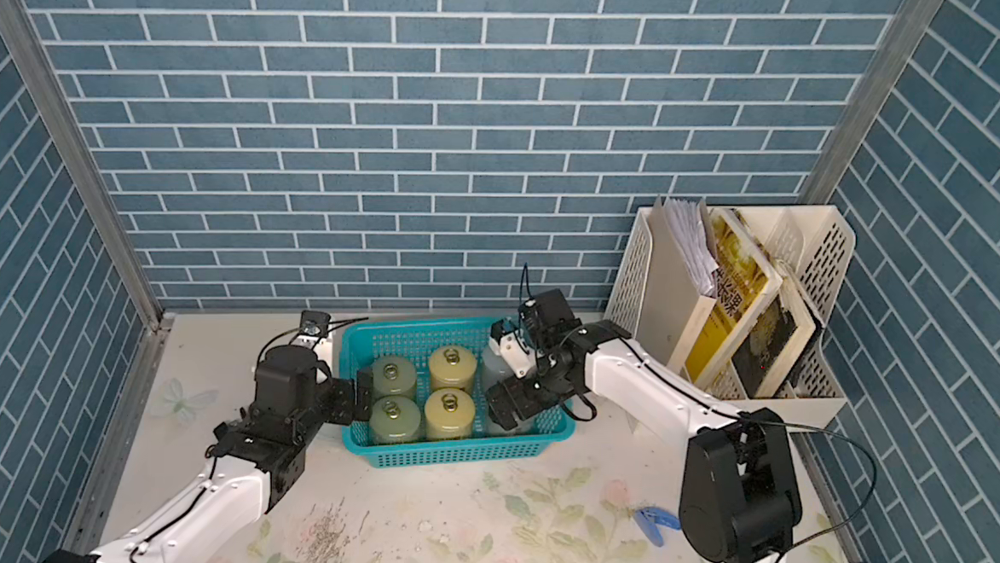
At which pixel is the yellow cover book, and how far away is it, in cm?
(747, 276), 94.6 cm
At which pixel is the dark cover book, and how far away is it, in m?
(783, 326), 0.954 m
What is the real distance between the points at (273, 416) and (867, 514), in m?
0.906
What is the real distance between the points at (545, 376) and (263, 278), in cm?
63.4
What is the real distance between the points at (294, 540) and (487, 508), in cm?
29.7
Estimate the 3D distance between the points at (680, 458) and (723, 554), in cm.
9.5
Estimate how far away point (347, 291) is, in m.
1.248
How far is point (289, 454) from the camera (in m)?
0.656
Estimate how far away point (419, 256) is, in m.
1.173
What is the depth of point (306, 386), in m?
0.681
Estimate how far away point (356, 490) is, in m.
0.992
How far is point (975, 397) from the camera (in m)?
0.764
